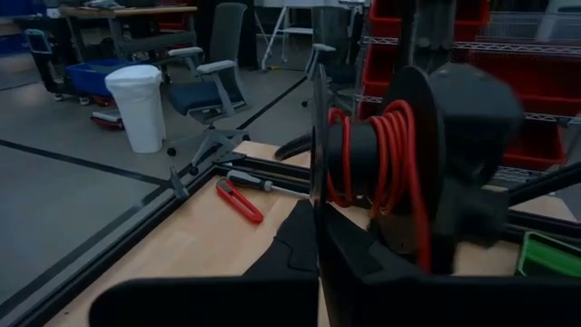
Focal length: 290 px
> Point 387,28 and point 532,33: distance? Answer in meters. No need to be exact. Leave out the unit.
0.8
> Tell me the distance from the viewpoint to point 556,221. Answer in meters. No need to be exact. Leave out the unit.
0.5
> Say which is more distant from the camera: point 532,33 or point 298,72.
point 298,72
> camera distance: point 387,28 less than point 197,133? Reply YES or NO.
YES
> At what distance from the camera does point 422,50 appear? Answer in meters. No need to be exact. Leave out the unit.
0.3
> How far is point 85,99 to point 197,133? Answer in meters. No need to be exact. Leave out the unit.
1.8
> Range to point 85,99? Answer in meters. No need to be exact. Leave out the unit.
3.4
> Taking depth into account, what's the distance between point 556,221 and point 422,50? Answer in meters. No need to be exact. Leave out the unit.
0.4
